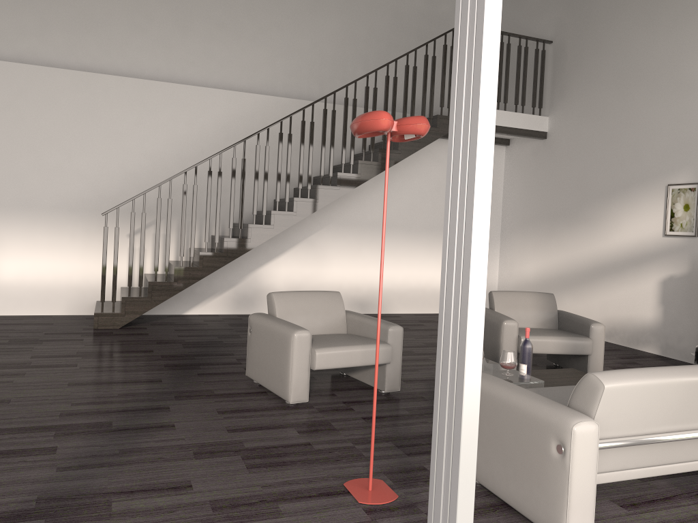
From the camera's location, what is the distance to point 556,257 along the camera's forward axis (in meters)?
8.45

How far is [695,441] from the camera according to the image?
9.15 feet

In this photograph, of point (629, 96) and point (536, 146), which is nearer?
point (629, 96)

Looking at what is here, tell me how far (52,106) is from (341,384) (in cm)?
511

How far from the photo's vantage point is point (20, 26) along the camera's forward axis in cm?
801

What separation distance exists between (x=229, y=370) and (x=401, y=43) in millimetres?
6844

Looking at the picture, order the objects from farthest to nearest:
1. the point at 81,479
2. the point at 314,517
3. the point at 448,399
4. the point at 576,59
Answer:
the point at 576,59 > the point at 81,479 > the point at 314,517 > the point at 448,399

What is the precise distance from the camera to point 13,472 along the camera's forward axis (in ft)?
9.54

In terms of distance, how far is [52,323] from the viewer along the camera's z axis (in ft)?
22.3

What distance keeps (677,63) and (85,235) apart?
7.23m

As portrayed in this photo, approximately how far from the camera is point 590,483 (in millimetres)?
2430

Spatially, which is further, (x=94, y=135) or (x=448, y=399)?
(x=94, y=135)

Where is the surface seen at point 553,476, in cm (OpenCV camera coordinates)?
(84, 98, 247)

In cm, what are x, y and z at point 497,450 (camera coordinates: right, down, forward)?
(70, 99, 282)

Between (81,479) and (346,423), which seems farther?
(346,423)

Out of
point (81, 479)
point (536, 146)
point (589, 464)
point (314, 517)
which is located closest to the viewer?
point (589, 464)

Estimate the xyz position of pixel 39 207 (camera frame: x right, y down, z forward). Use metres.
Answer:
(-3.73, -0.37, 7.28)

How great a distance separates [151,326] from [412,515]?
4.99 meters

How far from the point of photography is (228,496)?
2.77m

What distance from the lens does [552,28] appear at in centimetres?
873

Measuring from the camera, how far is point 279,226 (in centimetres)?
735

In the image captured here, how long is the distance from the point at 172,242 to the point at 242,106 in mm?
2036

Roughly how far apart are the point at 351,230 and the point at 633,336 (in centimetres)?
391
